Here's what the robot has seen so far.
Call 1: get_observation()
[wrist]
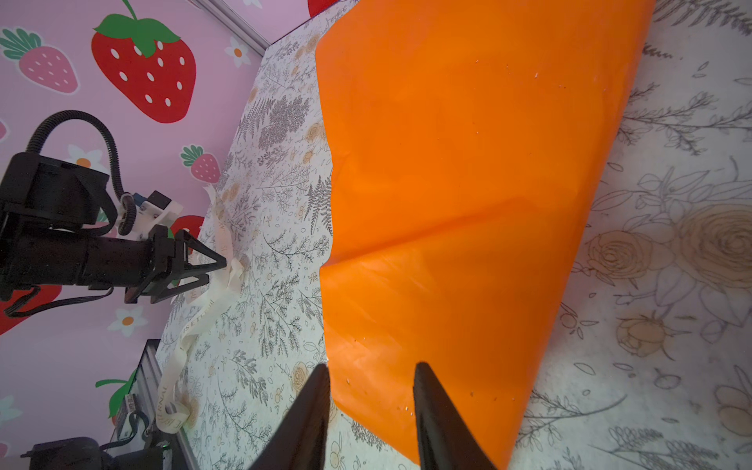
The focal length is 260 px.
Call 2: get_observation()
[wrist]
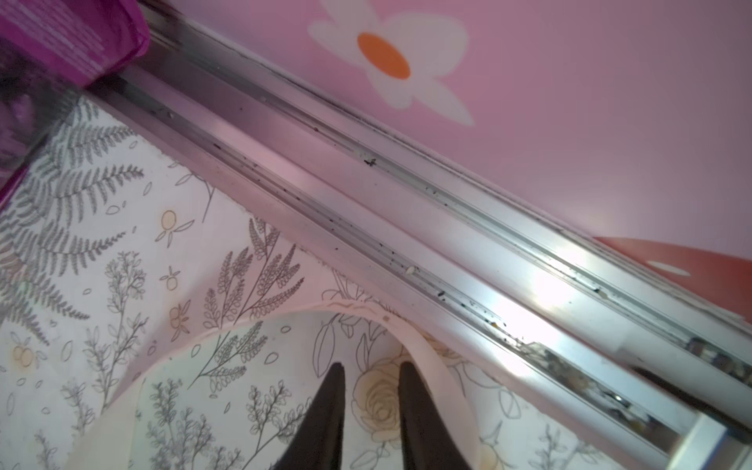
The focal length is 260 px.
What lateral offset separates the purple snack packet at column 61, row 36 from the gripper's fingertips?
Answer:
Left 14.2 cm.
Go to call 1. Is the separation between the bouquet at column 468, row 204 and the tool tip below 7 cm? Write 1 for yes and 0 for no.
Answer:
0
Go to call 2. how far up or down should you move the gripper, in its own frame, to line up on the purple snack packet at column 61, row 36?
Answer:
Up 10.7 cm.
